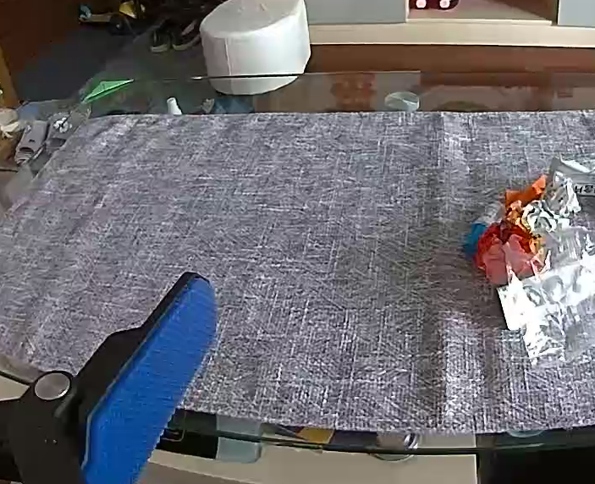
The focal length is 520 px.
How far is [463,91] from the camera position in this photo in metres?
0.63

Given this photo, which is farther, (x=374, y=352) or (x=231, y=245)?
(x=231, y=245)

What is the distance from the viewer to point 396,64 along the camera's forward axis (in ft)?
5.18

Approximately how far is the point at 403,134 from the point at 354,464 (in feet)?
1.18

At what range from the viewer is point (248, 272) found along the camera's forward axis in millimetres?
458

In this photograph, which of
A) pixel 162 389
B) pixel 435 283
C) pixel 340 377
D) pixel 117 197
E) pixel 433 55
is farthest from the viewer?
pixel 433 55

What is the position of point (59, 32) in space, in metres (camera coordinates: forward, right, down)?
(2.305, -1.266, -0.951)

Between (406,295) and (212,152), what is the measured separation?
12.08 inches

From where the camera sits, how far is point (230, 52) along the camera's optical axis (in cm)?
134.6

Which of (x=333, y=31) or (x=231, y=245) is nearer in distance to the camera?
(x=231, y=245)

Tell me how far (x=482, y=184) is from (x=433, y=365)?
213mm

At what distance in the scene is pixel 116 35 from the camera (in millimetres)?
2127

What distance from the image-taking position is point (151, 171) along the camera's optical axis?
59.7cm

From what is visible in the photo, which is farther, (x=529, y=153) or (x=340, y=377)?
(x=529, y=153)

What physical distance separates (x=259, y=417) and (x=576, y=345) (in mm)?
232

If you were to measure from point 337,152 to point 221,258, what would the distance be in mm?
183

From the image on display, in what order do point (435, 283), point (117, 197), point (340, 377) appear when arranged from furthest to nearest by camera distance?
point (117, 197) > point (435, 283) > point (340, 377)

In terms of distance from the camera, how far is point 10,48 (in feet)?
6.56

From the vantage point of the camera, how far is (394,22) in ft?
5.27

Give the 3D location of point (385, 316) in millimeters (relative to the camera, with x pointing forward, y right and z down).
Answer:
(398, 66, 59)

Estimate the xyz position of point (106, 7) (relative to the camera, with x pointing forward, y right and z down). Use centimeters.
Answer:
(225.0, -99.5, -105.9)

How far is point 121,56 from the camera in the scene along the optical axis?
194.2 centimetres

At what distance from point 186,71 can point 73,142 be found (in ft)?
3.68
